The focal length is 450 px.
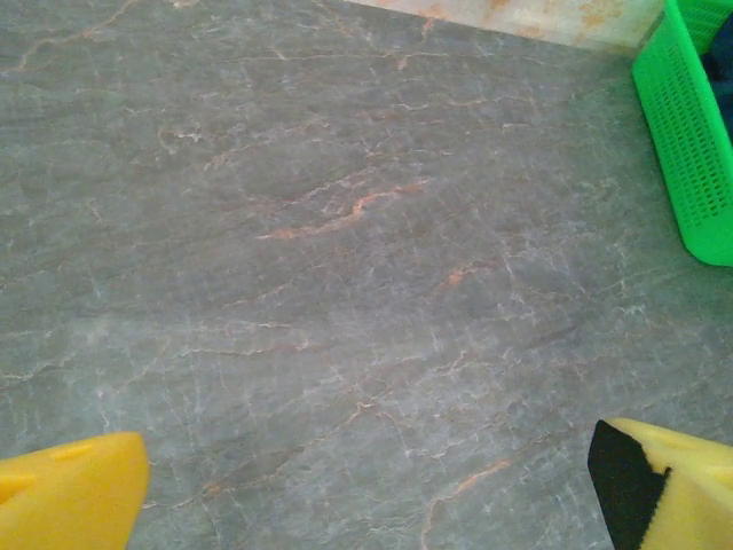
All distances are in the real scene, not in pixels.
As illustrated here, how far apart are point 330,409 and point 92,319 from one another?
194mm

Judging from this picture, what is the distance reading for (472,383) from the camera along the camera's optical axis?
39.4cm

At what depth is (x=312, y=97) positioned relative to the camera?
1.516 ft

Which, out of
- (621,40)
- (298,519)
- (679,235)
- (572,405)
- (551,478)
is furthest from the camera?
(621,40)

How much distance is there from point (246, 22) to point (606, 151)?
0.442m

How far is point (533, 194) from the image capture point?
1.607 feet

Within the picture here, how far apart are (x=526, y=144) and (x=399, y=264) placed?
22.8 cm

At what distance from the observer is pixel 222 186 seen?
40.3 centimetres

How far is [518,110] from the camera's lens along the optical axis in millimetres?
531

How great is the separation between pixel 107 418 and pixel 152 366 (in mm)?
46

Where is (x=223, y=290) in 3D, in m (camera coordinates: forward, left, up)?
(0.370, 0.113, -0.012)

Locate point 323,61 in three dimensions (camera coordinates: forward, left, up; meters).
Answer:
(0.483, 0.040, 0.232)

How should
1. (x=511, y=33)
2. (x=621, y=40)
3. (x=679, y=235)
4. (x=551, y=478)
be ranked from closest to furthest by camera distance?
(x=551, y=478) < (x=679, y=235) < (x=511, y=33) < (x=621, y=40)

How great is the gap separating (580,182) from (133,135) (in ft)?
1.539

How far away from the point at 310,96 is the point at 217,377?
0.293 m

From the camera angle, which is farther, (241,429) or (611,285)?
(611,285)

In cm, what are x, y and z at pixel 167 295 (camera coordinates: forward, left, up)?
(35.7, 15.4, -1.5)

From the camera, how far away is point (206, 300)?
0.363 metres

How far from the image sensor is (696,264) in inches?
20.26

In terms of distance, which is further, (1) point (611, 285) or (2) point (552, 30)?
(2) point (552, 30)

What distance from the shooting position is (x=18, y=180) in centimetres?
36.0

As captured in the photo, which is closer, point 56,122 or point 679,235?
point 56,122

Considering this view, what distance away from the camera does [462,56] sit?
1.770ft
